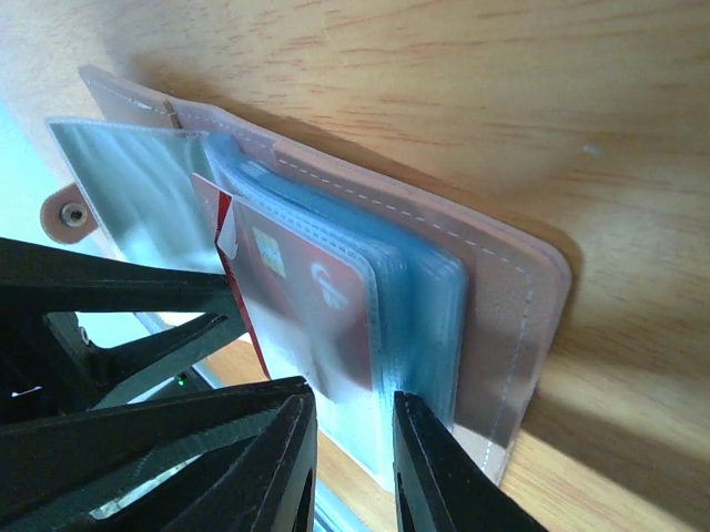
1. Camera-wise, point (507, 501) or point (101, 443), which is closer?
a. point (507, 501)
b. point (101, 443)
a
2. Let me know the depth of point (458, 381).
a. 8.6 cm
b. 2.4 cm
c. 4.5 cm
a
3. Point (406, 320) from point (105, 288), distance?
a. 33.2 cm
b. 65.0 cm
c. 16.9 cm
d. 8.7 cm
d
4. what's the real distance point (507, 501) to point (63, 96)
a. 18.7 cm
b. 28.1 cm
b
